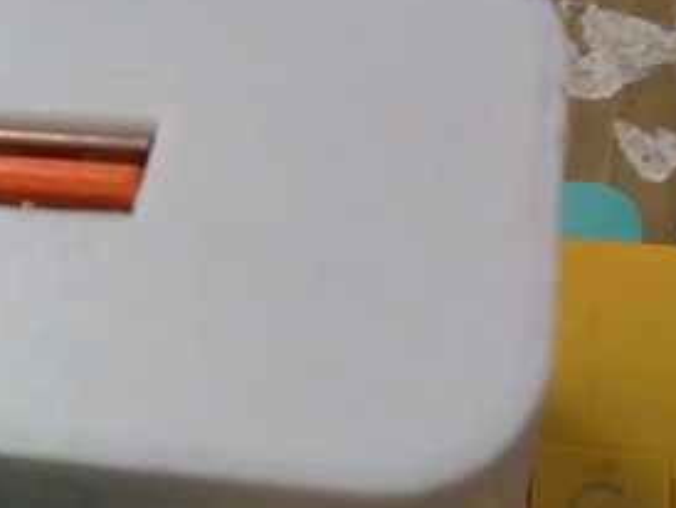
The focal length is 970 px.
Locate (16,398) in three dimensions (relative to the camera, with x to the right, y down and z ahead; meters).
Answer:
(-0.014, 0.006, 0.041)

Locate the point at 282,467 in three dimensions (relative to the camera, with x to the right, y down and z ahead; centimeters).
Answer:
(-0.2, 0.9, 3.9)

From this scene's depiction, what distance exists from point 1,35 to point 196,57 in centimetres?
1.1

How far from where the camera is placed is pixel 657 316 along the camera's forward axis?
90mm

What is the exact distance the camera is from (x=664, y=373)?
0.087m

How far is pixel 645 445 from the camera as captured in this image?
8.4cm

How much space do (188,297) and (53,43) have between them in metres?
0.017

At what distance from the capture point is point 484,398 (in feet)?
0.129

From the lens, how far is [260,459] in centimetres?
3.9

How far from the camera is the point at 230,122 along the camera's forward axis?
47mm

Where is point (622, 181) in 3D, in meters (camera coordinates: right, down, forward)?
(0.061, -0.015, 0.205)

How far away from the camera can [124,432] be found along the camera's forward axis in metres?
0.040

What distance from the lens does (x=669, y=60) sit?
8.60 inches

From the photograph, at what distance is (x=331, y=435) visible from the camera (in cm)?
3.9

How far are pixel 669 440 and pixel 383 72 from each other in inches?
2.04
